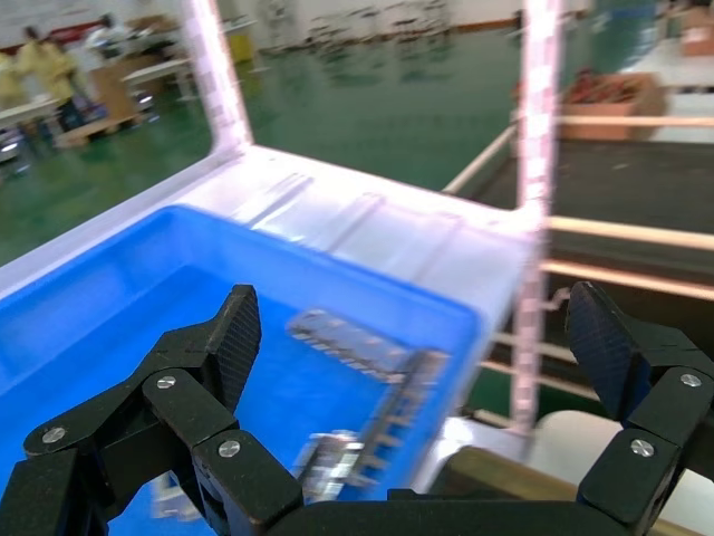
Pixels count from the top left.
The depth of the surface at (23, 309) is 42.6 centimetres.
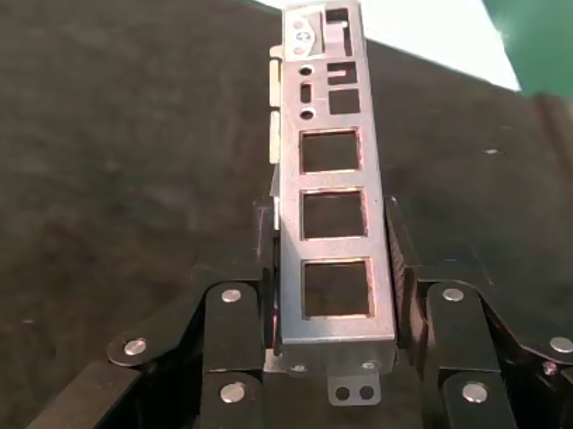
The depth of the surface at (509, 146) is 31.5 centimetres.
